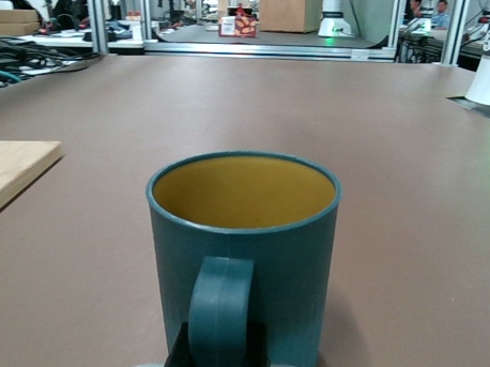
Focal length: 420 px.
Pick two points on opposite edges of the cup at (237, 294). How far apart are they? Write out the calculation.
Real size ≈ 6.9 cm
Endpoints: (161, 305), (327, 283)
Apparent size = √((327 − 161)² + (305 − 283)²) = 167 px
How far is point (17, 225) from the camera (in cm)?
32.8
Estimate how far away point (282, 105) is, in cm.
75.8
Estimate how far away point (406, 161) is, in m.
0.493
